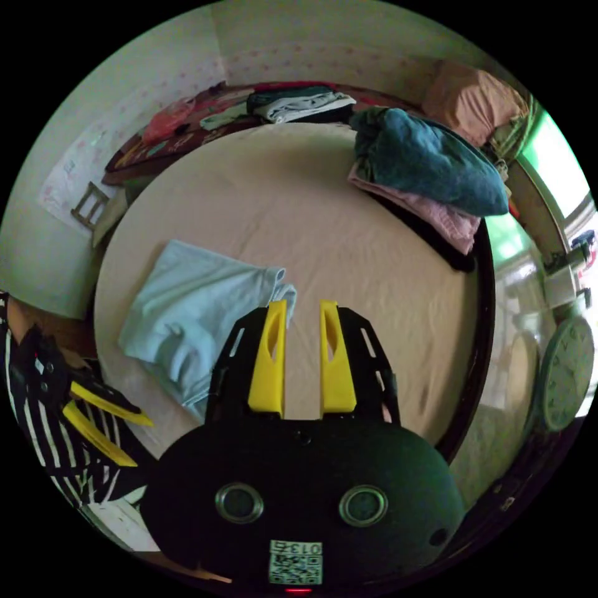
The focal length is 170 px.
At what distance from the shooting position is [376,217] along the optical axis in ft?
0.979

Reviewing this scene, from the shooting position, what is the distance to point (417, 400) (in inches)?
8.75

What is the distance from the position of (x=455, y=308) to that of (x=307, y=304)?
0.284 metres

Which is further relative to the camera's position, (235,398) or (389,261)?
(389,261)

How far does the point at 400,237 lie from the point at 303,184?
229 millimetres

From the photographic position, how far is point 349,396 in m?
0.061

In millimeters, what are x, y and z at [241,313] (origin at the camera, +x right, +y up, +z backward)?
(-91, -13, -260)

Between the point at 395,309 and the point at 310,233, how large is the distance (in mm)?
194

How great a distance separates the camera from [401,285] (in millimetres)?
266

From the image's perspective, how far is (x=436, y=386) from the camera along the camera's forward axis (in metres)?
0.224

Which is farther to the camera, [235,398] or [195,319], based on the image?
[195,319]

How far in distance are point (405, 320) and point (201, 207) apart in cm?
47.3

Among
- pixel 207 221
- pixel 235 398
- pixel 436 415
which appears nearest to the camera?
pixel 235 398

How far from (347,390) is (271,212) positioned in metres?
0.335

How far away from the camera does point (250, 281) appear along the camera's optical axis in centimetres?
27.1

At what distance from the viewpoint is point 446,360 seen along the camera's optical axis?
23.2cm

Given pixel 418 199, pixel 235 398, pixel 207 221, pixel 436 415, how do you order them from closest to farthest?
pixel 235 398
pixel 436 415
pixel 418 199
pixel 207 221

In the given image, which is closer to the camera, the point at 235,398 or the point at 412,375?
the point at 235,398

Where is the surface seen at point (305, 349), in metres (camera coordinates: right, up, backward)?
(0.008, -0.065, -0.250)

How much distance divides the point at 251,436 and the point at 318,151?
0.550 m

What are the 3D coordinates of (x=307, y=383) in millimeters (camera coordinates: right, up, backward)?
(11, -114, -240)

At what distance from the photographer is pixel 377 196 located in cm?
30.3

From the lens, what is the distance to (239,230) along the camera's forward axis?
303 millimetres
